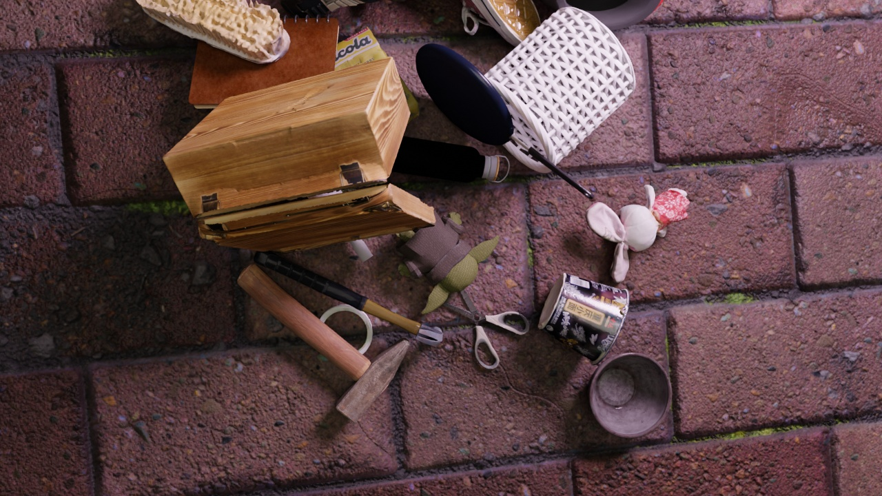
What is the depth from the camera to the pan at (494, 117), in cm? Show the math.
Edge pixels: (453, 50), (587, 197)
Physical size across the view: about 30.8 cm
Apparent size = sqrt((587 - 453)^2 + (197 - 50)^2) = 199 px
Focal length: about 630 px
Distance from the camera = focal length * physical size / apparent size = 630 * 30.8 / 199 = 97.5 cm
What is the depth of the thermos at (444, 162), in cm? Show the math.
Edge pixels: (397, 155), (509, 172)
Physical size across the view: about 19.0 cm
Apparent size = sqrt((509 - 397)^2 + (172 - 155)^2) = 113 px
Distance from the camera = focal length * physical size / apparent size = 630 * 19.0 / 113 = 105.9 cm
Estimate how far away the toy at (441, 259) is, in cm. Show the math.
Edge pixels: (416, 276), (498, 236)
Physical size across the view: about 15.2 cm
Apparent size = sqrt((498 - 416)^2 + (276 - 236)^2) = 91 px
Distance from the camera = focal length * physical size / apparent size = 630 * 15.2 / 91 = 105.2 cm
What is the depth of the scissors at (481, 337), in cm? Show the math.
Edge pixels: (442, 306), (498, 354)
Physical size across the view: about 12.7 cm
Apparent size = sqrt((498 - 442)^2 + (354 - 306)^2) = 74 px
Distance from the camera = focal length * physical size / apparent size = 630 * 12.7 / 74 = 108.1 cm
